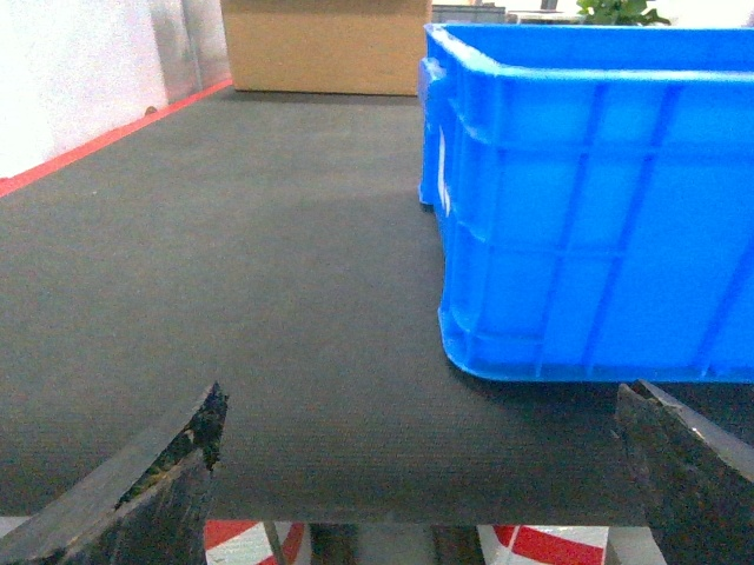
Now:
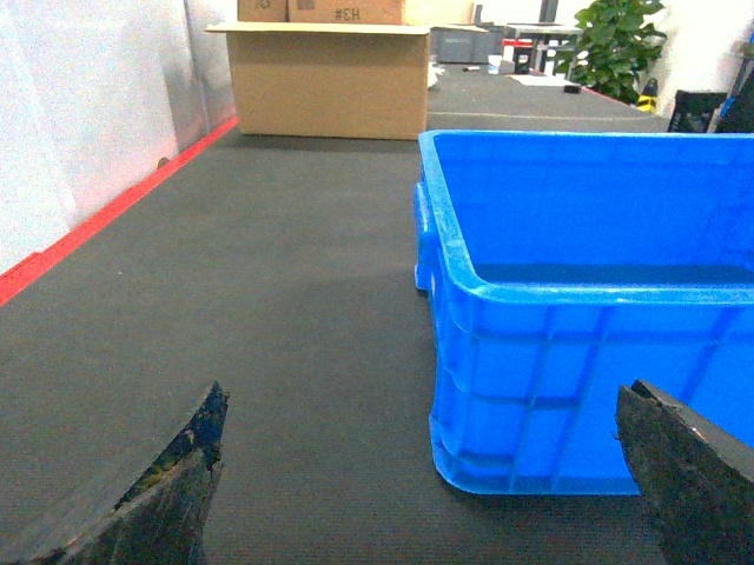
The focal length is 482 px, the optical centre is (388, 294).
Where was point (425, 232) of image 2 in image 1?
[433, 82]
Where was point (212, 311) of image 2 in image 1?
[194, 223]
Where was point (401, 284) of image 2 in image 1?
[403, 203]
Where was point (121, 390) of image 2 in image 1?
[85, 289]
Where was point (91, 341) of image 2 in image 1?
[55, 248]
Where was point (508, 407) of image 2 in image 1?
[538, 258]
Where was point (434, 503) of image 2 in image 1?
[445, 393]
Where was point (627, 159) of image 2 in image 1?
[654, 58]
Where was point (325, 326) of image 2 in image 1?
[319, 236]
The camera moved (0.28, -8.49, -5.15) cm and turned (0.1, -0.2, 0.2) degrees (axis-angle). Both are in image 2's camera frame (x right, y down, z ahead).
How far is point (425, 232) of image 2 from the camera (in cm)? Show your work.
In image 1: (433, 82)
Lens distortion: small
Corrected for the turn = (433, 82) rotated by (-0.1, 0.2, -0.2) degrees = (434, 83)
Shift in y = 83 - 232 = -149 px
Pixels from centre = 83 - 294 = -211 px
Depth = (focal length * move down - pixels from centre * move ahead) / shift = (482 * (-8.49) - (-211) * (-5.15)) / (-149) = (-4092.18 - 1086.65) / (-149) = -5178.83 / (-149) = 34.8 cm
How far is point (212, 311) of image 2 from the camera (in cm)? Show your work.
In image 1: (194, 223)
Lens distortion: small
Corrected for the turn = (194, 223) rotated by (-0.1, 0.2, -0.2) degrees = (196, 225)
Shift in y = 225 - 311 = -86 px
Pixels from centre = 225 - 294 = -69 px
Depth = (focal length * move down - pixels from centre * move ahead) / shift = (482 * (-8.49) - (-69) * (-5.15)) / (-86) = (-4092.18 - 355.35) / (-86) = -4447.53 / (-86) = 51.7 cm
